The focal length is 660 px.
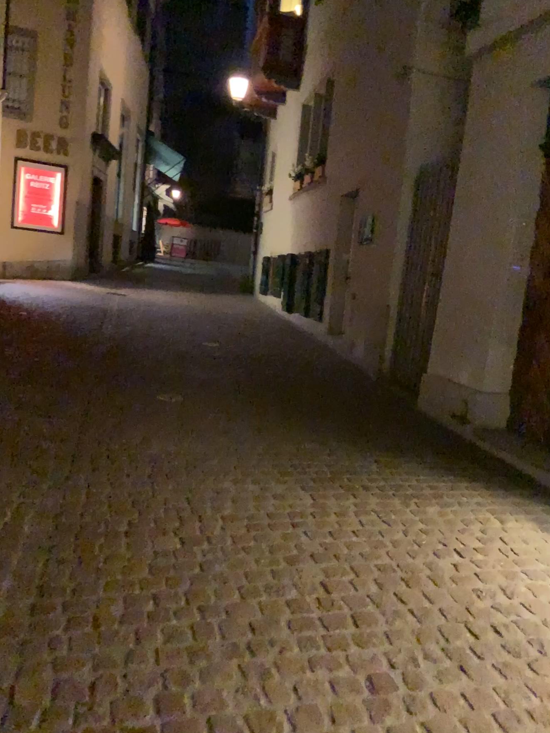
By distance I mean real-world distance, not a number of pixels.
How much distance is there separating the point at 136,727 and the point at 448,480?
2456mm

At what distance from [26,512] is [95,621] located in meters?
0.95

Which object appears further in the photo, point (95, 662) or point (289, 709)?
point (95, 662)

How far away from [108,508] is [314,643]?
1.31m

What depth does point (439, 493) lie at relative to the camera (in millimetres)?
3565

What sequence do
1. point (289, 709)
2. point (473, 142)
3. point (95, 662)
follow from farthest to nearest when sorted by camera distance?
point (473, 142) → point (95, 662) → point (289, 709)

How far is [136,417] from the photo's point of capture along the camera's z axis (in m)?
4.53

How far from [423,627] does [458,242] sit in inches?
132

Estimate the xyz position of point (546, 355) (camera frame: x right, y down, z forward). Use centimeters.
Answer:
(177, -7, 433)

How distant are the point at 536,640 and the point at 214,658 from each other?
1.10 meters

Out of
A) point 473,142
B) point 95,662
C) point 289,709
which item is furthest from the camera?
point 473,142

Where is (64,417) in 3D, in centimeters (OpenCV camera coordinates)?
(-138, 34, 437)

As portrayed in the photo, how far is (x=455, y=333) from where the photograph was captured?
4.90 meters

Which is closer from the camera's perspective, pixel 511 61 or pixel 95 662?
pixel 95 662

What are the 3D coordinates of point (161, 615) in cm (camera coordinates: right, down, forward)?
(-39, 85, 226)

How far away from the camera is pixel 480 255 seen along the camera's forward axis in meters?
4.79

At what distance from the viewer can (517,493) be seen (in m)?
3.63

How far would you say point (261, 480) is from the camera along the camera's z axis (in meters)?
3.56

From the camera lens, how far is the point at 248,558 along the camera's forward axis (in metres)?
2.69

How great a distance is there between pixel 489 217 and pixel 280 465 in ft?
7.87

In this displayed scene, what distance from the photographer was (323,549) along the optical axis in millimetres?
2815

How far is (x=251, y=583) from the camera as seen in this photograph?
2.50 meters
